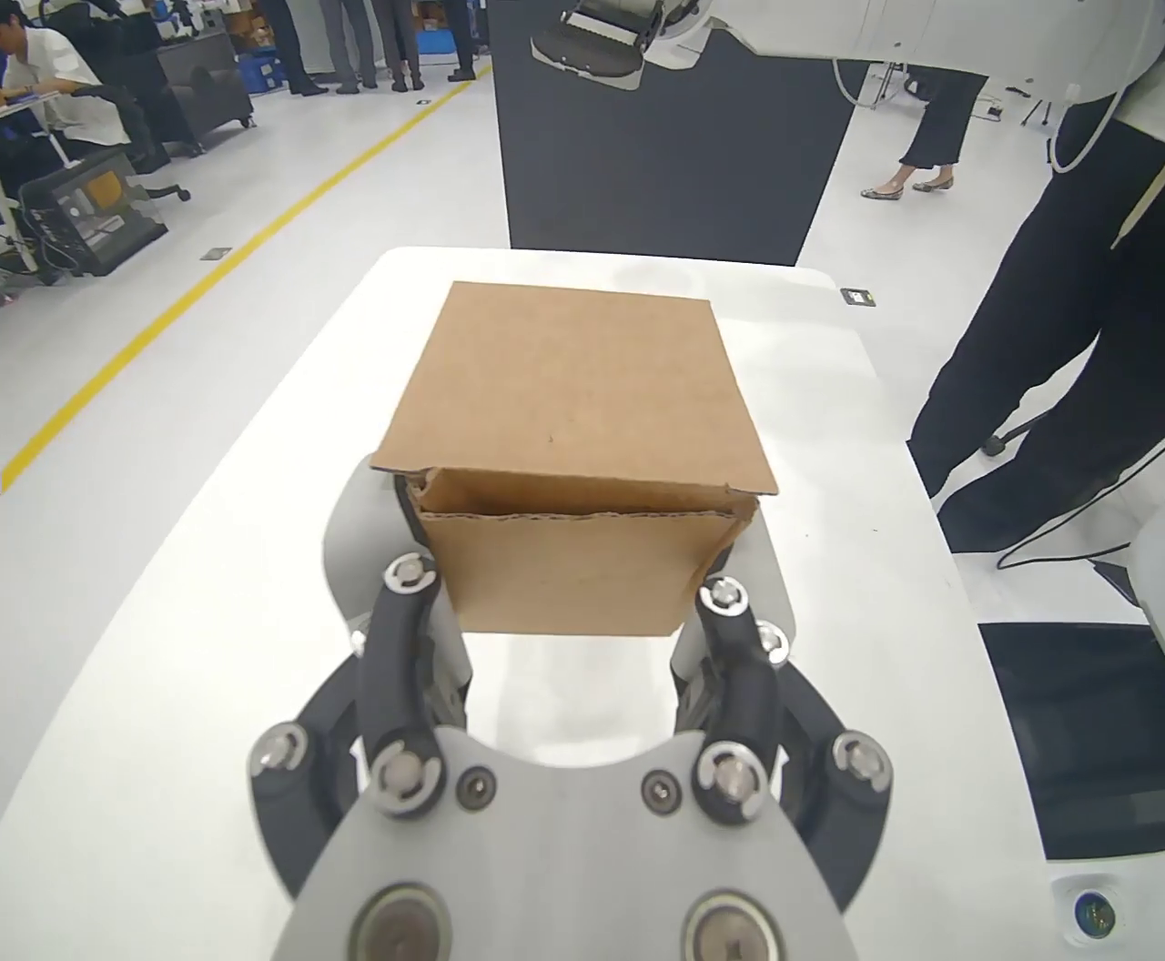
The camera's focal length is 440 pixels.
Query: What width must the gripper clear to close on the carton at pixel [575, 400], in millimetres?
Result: Best guess: 82 millimetres.
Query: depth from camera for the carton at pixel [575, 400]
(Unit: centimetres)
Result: About 10.1 centimetres.
